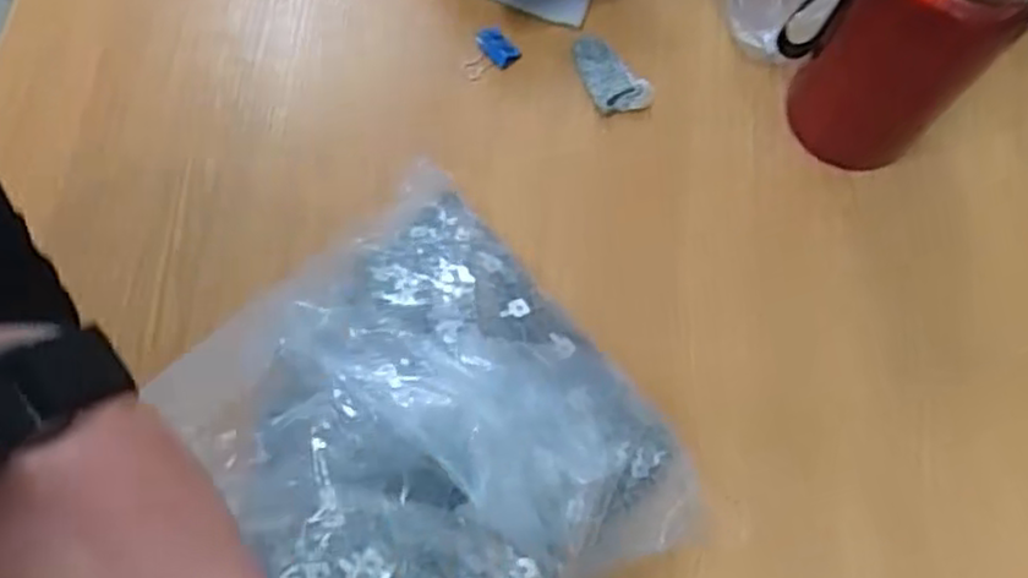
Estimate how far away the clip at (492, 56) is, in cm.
55.7
